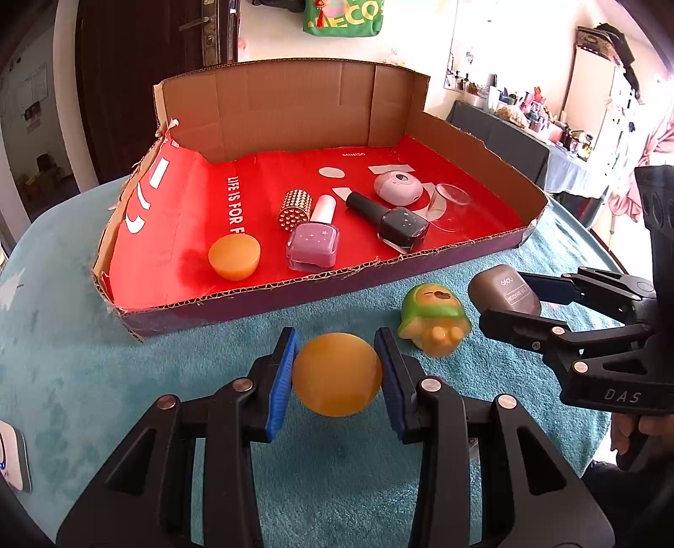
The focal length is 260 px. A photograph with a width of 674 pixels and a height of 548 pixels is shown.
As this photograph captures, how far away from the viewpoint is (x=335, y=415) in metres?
0.094

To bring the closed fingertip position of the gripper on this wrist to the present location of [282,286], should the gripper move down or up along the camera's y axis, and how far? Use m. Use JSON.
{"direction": "up", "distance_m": 0.026}

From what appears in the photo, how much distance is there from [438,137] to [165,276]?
354 millimetres

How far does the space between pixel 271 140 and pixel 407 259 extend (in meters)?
0.270

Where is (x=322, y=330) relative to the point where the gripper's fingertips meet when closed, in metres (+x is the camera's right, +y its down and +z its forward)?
(-0.007, 0.003, 0.026)

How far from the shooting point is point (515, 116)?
3.102ft

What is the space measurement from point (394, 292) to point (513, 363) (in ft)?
0.345

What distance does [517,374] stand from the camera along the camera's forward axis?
137mm

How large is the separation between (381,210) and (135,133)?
3.519 feet

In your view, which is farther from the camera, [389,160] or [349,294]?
[389,160]

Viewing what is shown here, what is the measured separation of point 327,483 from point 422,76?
1.465 feet

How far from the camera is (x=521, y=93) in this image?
1.030 meters

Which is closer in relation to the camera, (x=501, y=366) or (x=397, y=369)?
(x=397, y=369)

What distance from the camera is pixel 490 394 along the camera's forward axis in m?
0.129

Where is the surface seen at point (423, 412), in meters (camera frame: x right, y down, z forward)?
(0.027, 0.044, 0.068)

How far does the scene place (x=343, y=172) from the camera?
306mm

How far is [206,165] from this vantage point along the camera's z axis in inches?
11.32

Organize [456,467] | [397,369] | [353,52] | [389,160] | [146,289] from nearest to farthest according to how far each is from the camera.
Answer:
[456,467], [397,369], [146,289], [389,160], [353,52]

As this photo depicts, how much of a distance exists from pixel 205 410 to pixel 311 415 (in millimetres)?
68

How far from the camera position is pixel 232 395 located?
0.228 ft

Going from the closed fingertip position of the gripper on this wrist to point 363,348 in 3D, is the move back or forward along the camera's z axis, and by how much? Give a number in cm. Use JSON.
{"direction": "back", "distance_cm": 2.5}

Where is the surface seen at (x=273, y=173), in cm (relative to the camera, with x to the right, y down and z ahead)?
(-7.0, -11.0, 28.1)

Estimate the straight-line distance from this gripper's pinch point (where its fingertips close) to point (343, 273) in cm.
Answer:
3.3

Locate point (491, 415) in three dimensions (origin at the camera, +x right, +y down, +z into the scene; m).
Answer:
(0.050, 0.046, 0.062)

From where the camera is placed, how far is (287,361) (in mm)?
96

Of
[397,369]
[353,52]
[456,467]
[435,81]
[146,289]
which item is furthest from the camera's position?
[435,81]

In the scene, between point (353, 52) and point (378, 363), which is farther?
point (353, 52)
